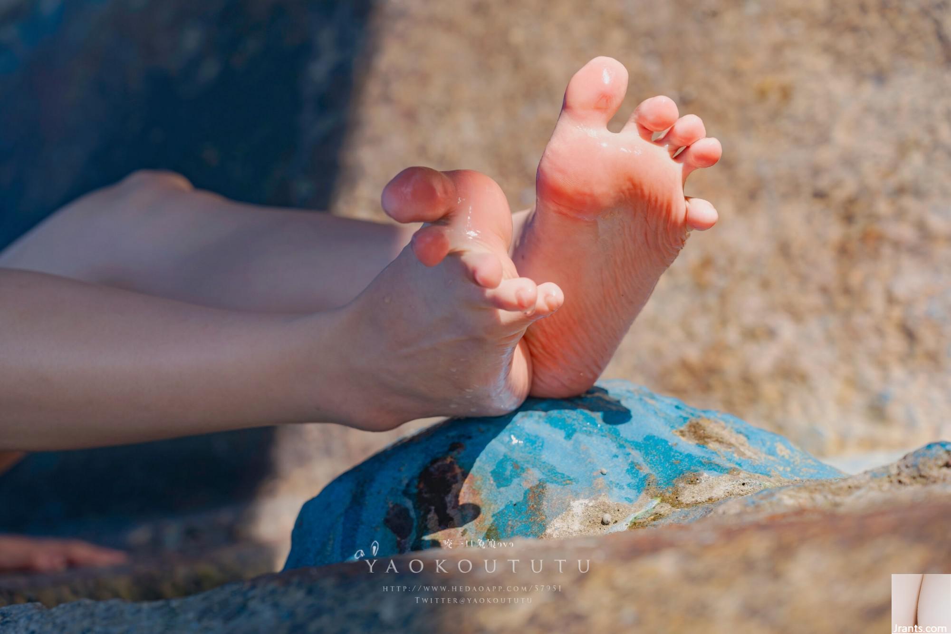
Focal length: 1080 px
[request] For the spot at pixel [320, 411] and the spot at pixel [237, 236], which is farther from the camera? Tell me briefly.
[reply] My answer is the spot at pixel [237, 236].
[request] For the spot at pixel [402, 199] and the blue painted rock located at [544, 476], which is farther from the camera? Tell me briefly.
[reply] My answer is the blue painted rock located at [544, 476].
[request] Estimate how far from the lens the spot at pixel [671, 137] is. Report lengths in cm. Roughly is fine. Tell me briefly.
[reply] About 69 cm.
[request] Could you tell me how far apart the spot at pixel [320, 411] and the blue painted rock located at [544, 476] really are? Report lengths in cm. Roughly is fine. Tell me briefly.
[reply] Best guess: 16 cm.
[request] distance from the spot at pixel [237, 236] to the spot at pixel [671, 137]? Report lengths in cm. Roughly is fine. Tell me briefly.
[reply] 38 cm or so.
